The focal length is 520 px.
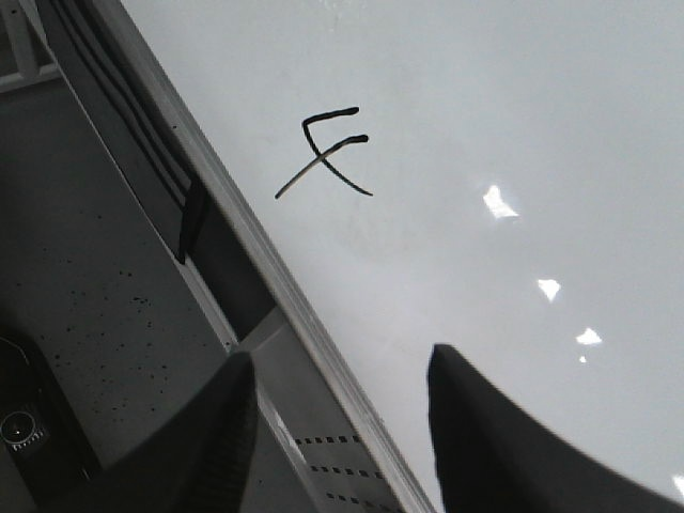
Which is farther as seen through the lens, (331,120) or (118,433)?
(118,433)

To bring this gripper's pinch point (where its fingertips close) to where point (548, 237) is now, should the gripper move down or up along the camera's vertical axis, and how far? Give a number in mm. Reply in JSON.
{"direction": "up", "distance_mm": 36}

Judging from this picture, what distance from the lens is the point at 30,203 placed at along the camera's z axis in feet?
3.716

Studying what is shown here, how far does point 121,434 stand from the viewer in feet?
3.385

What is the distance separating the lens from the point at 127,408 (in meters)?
1.052

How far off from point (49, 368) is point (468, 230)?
98.1cm

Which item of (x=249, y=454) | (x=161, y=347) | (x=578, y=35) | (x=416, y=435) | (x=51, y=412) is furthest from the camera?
(x=161, y=347)

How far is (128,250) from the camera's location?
1.169 metres

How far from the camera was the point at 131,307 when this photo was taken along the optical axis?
1.124 meters

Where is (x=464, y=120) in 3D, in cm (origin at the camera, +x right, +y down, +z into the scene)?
(6.8, -7.2, 30.0)

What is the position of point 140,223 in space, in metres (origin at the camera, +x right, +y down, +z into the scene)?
(-0.470, -0.049, 1.201)

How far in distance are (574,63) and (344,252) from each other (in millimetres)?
169

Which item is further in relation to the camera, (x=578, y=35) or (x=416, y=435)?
(x=416, y=435)

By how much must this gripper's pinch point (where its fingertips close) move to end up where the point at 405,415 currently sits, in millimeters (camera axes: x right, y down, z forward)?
(38, 78, 221)

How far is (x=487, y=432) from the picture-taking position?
79 millimetres

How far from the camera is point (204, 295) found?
2.361 feet

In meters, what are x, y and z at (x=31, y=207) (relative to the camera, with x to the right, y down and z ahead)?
(-0.674, -0.080, 1.131)

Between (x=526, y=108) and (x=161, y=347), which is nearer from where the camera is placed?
(x=526, y=108)

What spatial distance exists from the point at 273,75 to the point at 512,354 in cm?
23.0

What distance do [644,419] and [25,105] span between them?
133.3 centimetres

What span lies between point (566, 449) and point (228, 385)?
0.185 ft

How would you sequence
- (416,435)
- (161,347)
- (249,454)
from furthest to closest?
(161,347) > (416,435) > (249,454)

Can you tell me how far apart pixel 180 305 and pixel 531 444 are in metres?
1.161

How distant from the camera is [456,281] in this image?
31.4 cm

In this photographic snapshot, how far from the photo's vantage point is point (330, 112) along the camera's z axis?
1.088 feet

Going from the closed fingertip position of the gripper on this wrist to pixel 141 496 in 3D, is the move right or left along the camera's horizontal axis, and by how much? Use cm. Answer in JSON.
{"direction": "left", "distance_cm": 2.5}

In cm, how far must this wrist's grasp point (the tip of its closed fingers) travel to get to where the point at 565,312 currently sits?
21.3
